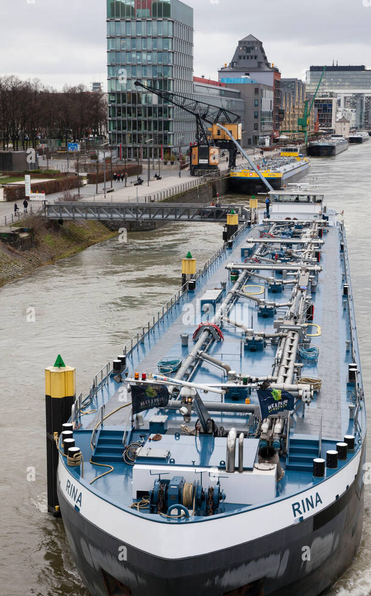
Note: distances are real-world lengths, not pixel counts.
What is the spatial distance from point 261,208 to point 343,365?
172ft

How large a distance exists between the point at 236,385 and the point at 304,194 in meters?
45.6

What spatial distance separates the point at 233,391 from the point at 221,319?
6.46 metres

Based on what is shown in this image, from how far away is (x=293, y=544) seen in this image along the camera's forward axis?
15.2 metres

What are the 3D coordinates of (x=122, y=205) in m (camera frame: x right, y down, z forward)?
(-5.00, -7.31, 66.30)

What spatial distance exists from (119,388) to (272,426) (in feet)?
17.9

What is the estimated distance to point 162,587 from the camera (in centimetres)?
1406

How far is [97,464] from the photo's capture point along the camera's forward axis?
58.5ft

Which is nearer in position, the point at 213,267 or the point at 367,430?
the point at 367,430

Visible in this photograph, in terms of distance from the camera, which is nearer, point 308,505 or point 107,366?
point 308,505

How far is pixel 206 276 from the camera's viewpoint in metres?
37.2

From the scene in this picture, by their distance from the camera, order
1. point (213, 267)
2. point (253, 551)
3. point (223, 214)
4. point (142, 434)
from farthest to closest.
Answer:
1. point (223, 214)
2. point (213, 267)
3. point (142, 434)
4. point (253, 551)

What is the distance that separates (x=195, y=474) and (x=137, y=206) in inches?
2017

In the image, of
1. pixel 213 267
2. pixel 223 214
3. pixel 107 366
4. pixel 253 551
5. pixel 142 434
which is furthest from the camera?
pixel 223 214

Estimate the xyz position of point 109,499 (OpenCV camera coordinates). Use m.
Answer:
(-1.42, 3.75, 15.24)

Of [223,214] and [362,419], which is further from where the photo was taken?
[223,214]

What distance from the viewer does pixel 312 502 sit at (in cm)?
1565

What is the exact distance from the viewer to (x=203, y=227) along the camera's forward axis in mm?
78232

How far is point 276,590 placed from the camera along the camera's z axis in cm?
1538

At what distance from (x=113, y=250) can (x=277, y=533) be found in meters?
50.1

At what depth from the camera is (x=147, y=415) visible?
20.2 m

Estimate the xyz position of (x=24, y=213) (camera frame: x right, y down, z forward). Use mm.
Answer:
(-11996, -6276, 62168)

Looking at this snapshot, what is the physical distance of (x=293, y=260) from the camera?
38187 mm
